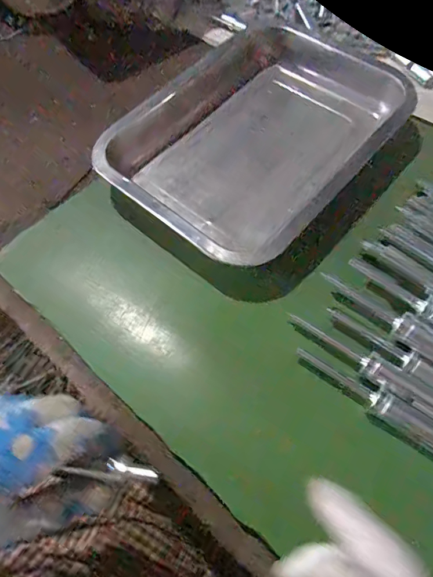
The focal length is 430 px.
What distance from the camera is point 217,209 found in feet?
1.201

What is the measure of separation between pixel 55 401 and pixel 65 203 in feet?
0.660

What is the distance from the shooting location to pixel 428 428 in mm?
274

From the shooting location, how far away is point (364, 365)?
0.286 metres

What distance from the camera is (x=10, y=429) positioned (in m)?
0.217

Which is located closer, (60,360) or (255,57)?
(60,360)

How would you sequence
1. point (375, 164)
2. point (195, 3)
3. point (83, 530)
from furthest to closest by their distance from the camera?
1. point (195, 3)
2. point (83, 530)
3. point (375, 164)

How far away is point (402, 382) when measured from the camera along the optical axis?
11.29 inches

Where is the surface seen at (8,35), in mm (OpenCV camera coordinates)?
(-238, -290, 492)

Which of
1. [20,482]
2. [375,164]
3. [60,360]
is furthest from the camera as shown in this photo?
[375,164]

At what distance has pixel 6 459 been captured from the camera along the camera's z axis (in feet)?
0.682

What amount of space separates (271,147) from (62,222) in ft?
0.657

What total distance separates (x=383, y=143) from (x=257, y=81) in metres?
0.152

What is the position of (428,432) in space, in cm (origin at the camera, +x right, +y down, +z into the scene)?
(13.5, 9.1, 27.4)

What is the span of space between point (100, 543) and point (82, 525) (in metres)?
0.026

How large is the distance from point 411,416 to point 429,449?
2.2 cm

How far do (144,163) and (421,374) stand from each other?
11.16 inches

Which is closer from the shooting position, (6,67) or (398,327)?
(398,327)

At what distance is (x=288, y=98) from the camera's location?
0.421 metres

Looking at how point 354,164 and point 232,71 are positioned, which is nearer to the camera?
point 354,164

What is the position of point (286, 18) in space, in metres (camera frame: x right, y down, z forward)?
(0.074, -0.285, 0.454)

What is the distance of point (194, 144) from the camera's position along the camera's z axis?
398 mm

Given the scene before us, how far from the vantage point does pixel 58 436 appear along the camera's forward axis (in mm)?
219
